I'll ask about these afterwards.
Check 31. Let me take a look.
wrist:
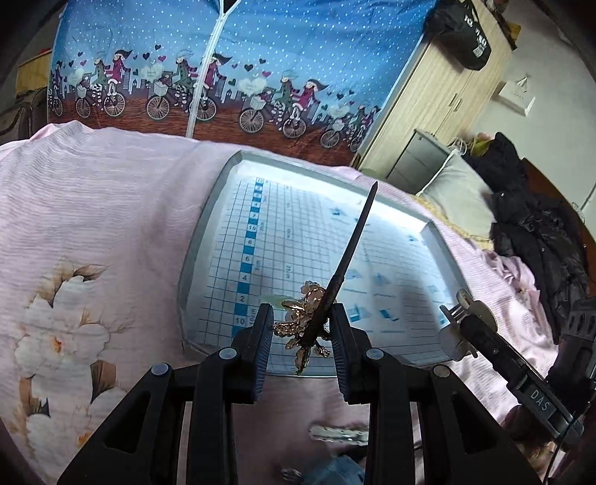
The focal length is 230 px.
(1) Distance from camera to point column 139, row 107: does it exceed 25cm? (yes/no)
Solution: yes
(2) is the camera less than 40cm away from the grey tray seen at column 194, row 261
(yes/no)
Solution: yes
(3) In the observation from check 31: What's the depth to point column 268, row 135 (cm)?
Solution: 80.7
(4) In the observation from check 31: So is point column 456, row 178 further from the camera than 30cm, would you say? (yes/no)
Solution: yes
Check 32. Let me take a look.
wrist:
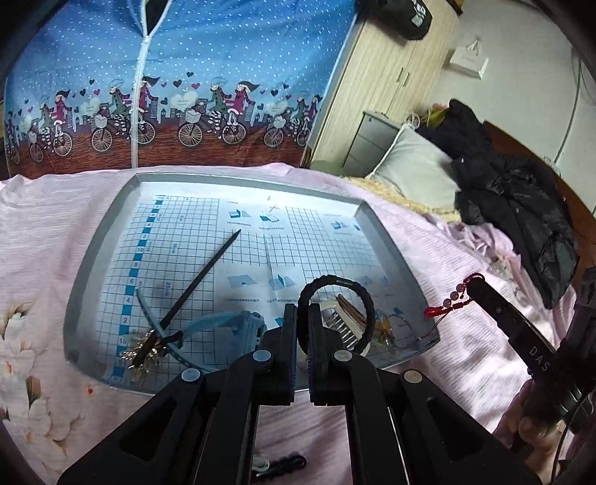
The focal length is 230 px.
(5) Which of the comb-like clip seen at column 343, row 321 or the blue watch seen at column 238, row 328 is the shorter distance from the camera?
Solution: blue watch
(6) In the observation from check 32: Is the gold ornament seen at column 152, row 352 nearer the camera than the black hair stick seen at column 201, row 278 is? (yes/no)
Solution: yes
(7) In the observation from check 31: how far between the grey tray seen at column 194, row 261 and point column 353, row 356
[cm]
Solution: 13.3
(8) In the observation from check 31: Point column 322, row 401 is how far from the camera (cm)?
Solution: 14.8
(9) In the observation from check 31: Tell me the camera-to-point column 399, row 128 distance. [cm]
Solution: 97.8
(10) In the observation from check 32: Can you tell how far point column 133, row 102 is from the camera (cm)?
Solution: 49.5
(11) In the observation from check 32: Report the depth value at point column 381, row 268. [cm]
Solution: 30.3
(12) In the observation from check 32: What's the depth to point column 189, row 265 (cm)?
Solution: 20.7
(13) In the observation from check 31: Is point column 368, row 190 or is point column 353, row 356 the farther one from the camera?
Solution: point column 368, row 190
